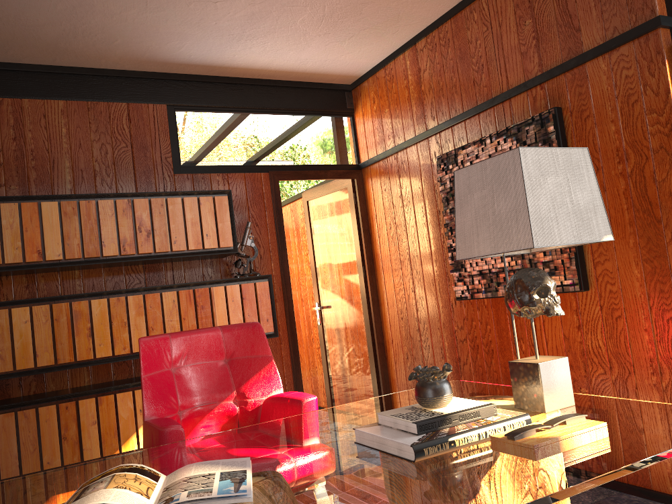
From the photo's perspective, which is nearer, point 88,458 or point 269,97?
point 88,458

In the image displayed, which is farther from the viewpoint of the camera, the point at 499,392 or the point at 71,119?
the point at 71,119

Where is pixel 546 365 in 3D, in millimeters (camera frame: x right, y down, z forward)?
(594, 321, 1691)

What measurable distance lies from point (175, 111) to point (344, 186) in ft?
4.47

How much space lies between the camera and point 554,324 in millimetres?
2961

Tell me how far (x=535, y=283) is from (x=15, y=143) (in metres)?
3.02

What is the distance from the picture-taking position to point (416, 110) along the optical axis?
12.5 feet

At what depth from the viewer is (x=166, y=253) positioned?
11.2 ft

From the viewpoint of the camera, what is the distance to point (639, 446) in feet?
4.21

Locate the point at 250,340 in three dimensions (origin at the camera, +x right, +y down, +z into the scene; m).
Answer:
(-0.39, 0.40, 2.70)

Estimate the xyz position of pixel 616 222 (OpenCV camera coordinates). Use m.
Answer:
(1.23, -0.13, 2.62)

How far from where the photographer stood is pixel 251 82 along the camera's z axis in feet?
13.4

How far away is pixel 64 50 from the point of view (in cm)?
335

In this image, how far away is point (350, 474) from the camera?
4.37ft

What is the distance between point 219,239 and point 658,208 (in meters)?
2.31

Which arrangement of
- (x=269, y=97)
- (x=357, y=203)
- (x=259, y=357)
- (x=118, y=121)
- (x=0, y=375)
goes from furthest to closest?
(x=357, y=203), (x=269, y=97), (x=118, y=121), (x=0, y=375), (x=259, y=357)

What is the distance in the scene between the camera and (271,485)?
52.1 inches

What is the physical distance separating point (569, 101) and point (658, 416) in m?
1.73

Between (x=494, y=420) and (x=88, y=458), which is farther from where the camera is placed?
(x=88, y=458)

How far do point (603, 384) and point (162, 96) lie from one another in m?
3.04

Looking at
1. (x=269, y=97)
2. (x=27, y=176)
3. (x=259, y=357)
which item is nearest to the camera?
(x=259, y=357)

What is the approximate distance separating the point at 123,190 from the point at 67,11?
42.3 inches

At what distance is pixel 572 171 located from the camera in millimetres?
1668
